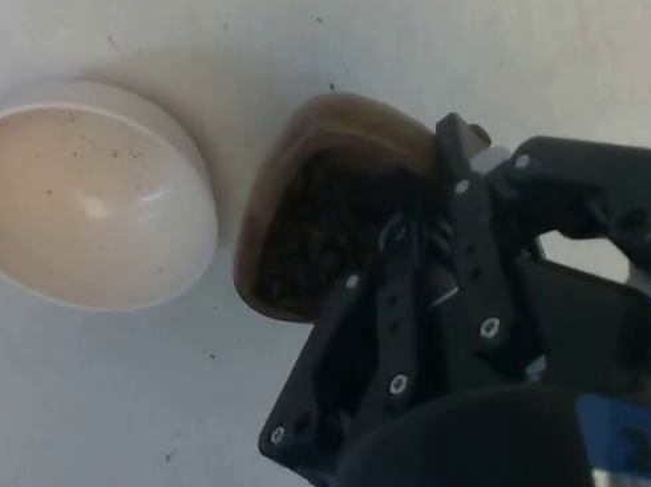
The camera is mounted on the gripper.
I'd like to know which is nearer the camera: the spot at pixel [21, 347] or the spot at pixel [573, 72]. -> The spot at pixel [573, 72]
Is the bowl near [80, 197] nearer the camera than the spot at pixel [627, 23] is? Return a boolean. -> False
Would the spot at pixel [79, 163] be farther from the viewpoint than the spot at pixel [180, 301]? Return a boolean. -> False
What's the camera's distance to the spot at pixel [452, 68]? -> 38.0 centimetres
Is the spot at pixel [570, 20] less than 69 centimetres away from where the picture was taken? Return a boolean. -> True
